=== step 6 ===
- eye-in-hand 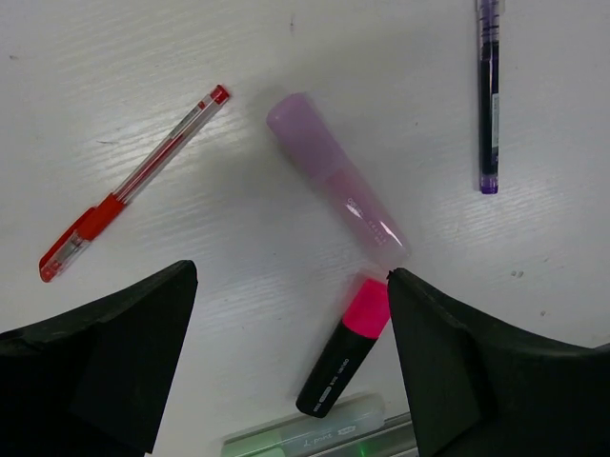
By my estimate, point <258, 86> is 0.199 m from the camera.
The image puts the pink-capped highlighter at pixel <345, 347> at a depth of 0.237 m.
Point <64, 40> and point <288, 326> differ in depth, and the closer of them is point <64, 40>.
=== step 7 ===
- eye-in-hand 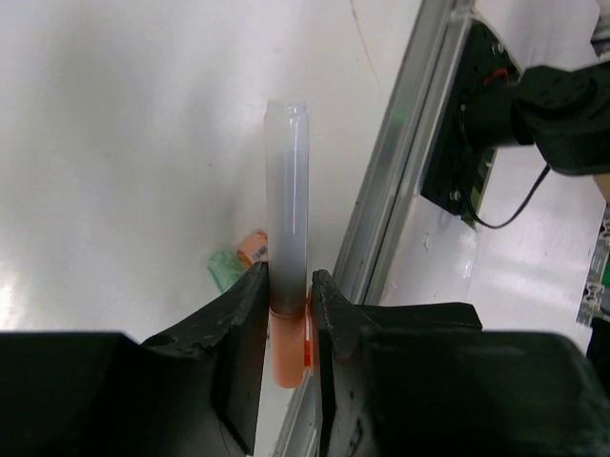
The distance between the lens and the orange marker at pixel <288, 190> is 0.122 m.
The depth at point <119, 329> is 0.237 m.
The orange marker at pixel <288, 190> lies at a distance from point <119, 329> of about 0.178 m.
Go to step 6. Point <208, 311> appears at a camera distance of 0.235 m.
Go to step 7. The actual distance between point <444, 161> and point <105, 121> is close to 0.311 m.
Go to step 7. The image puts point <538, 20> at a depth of 0.462 m.
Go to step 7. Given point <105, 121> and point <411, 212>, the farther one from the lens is point <411, 212>.
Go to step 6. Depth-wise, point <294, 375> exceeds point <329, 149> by 0.056 m.
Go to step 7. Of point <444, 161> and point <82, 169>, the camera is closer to point <82, 169>.
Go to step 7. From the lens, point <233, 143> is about 0.265 m away.
